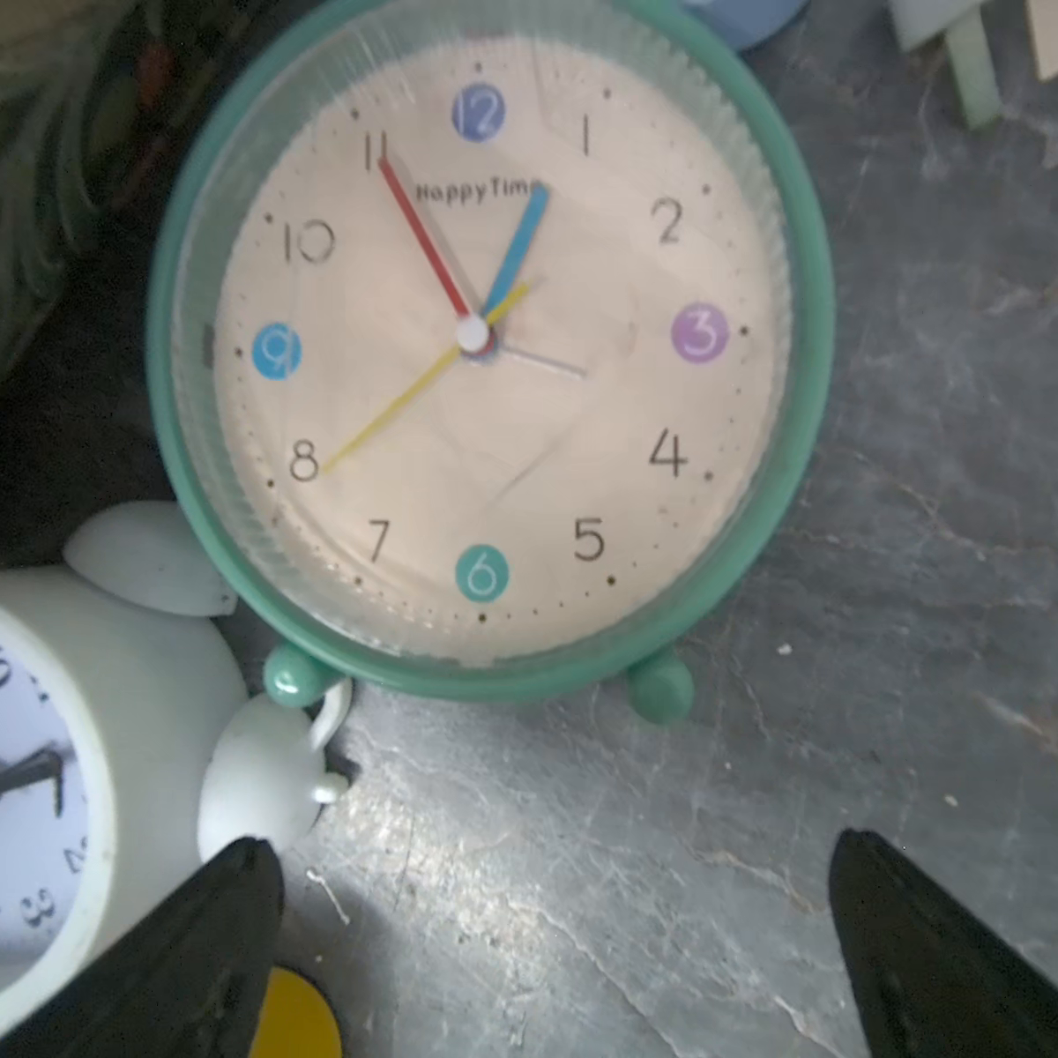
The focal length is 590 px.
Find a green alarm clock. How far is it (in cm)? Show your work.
Pixel: (492, 295)
Opposite edges: (147, 332), (829, 370)
Size in the image = √((829 - 147)² + (370 - 332)²) = 683 px
Physical size ≈ 12.4 cm
Distance from the camera = focal length · physical size / size in the image = 590 · 12.4 / 683 = 10.7 cm
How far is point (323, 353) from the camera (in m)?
0.115
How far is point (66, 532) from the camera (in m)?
0.153
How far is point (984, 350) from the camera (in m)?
0.131
